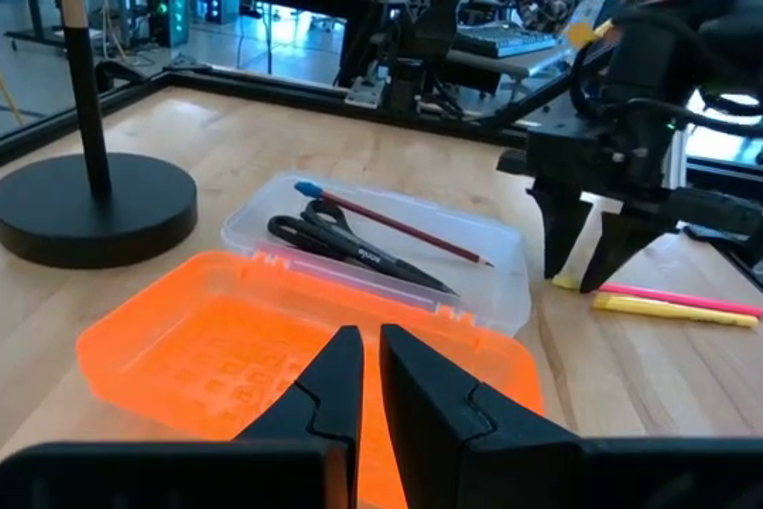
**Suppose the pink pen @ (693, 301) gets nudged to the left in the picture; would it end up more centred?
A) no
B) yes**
B

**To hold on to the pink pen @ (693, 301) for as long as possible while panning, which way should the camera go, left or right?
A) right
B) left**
A

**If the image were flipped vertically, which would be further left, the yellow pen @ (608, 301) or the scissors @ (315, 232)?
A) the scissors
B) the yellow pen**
A

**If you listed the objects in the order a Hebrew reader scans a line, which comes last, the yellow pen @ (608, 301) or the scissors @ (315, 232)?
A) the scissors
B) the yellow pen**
A

